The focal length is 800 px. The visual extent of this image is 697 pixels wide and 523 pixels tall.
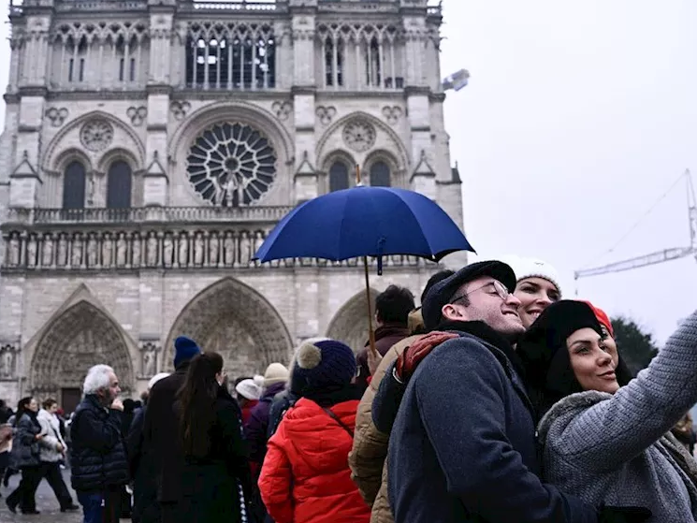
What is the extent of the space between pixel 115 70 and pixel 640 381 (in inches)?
1144

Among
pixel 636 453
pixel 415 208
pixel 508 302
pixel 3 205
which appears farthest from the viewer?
pixel 3 205

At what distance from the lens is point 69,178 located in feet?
92.1

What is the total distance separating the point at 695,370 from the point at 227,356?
26185 millimetres

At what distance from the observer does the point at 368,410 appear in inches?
104

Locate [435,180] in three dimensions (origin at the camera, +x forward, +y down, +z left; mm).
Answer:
(28026, -2844, -2999)

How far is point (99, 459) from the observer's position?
560 cm

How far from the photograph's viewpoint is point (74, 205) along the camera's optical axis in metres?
27.9

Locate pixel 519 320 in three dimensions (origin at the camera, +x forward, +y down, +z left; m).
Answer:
(2.40, 0.17, -0.50)

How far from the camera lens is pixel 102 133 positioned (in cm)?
2810

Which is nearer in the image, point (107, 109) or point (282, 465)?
point (282, 465)

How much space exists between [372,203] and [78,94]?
83.6 ft

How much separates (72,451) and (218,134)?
24311 millimetres

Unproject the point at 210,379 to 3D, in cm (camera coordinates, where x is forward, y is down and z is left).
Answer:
(433, 63, 74)

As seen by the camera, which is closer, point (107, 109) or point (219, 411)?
point (219, 411)

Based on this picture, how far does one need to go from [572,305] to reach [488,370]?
0.35m

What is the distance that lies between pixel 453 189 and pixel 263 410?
23.9m

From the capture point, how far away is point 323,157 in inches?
1125

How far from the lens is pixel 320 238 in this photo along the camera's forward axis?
4874 millimetres

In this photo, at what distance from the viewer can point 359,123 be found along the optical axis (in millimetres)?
29261

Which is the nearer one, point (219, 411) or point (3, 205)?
point (219, 411)

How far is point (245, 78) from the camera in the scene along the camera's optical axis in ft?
96.9

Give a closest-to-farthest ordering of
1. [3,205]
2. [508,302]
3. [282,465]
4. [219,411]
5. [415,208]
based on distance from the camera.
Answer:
1. [508,302]
2. [282,465]
3. [219,411]
4. [415,208]
5. [3,205]
